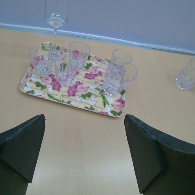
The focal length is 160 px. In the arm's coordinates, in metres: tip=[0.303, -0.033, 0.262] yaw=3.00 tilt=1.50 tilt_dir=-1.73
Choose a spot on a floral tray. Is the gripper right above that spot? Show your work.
Floral tray: at (66, 101)
Where the gripper would land: (64, 170)
Gap right in the picture: about -0.011 m
Gap up in the picture: about 0.177 m
Picture right, in the arm's axes = (cos(yaw), sin(yaw)) = (cos(3.00), sin(3.00)) = (-0.990, 0.141)
Picture up, in the arm's axes = (-sin(yaw), cos(yaw)) = (-0.141, -0.990)
Move = gap right * picture right + gap up * picture up = -0.011 * (-0.990, 0.141) + 0.177 * (-0.141, -0.990) = (-0.014, -0.177) m
Goal = tip + move = (0.303, -0.033) + (-0.014, -0.177) = (0.289, -0.210) m
Length of the move = sqrt((-0.014)^2 + (-0.177)^2) = 0.178 m
Lined up (within 0.02 m)? 0.178 >= 0.02, so no
